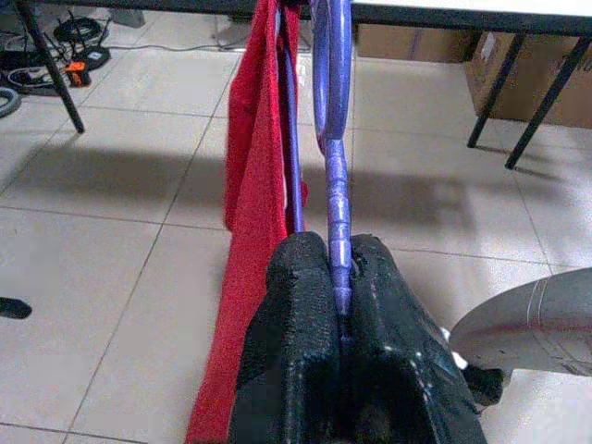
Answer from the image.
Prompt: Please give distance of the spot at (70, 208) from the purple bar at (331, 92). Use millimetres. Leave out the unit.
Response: 1209

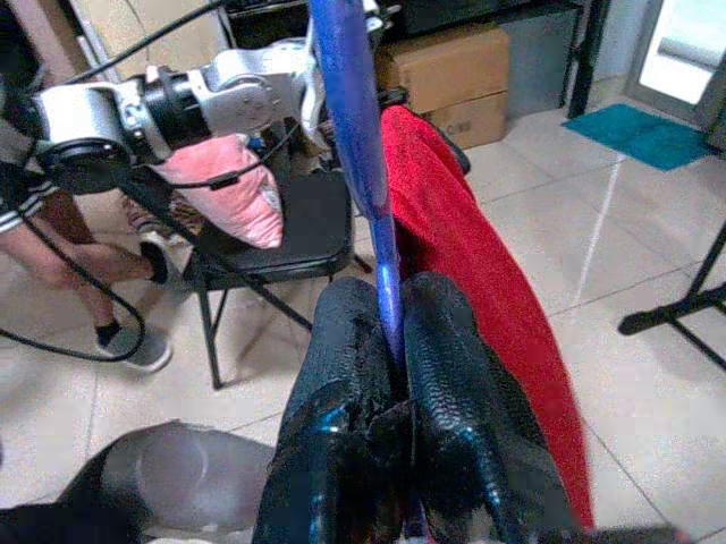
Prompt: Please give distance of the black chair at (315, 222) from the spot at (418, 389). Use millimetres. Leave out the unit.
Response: 967

